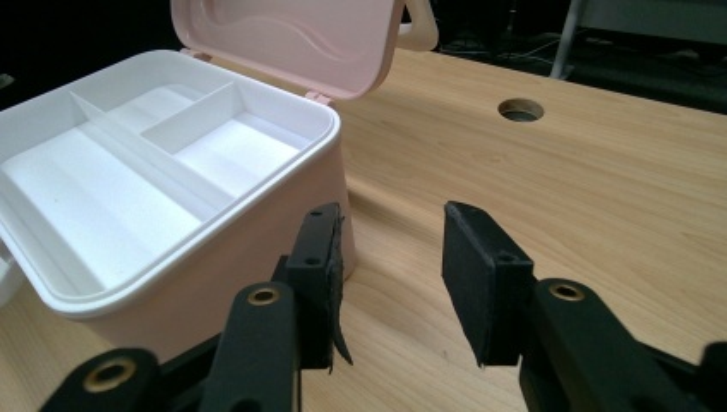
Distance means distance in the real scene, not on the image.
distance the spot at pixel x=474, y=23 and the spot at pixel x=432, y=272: 202.8 cm
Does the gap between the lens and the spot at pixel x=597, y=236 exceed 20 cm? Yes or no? Yes
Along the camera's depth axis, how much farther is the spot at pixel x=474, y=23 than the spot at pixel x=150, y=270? 181.6 cm
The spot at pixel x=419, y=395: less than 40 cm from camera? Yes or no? Yes
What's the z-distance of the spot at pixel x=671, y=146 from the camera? 35.8 cm
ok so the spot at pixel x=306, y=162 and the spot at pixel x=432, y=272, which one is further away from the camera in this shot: The spot at pixel x=432, y=272
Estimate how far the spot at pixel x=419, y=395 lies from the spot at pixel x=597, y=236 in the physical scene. 19.1 cm
